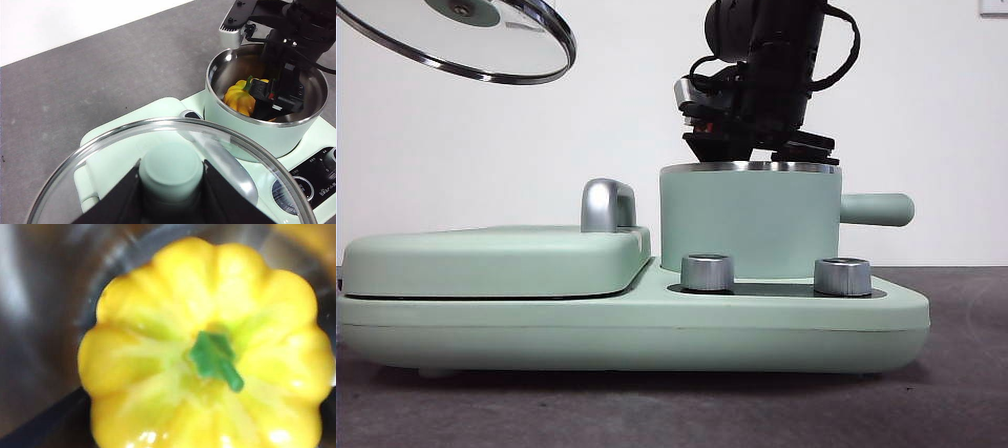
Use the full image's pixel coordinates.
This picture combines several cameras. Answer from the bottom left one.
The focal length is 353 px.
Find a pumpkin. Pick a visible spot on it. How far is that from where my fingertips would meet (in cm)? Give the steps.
Where the fingertips would meet: at (206, 388), depth: about 12.3 cm
Pumpkin: at (206, 360), depth: about 8.6 cm
Ahead = object depth - fingertip depth = 8.6 - 12.3 = -3.7 cm
Right of the fingertips: about -0.1 cm
Down from the fingertips: about -1.6 cm
Total distance = sqrt(ahead^2 + right^2 + down^2) = sqrt((-3.7)^2 + (-0.1)^2 + (-1.6)^2) = 4.0 cm
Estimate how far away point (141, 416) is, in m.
0.09
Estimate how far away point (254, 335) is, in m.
0.10
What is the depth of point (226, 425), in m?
0.09
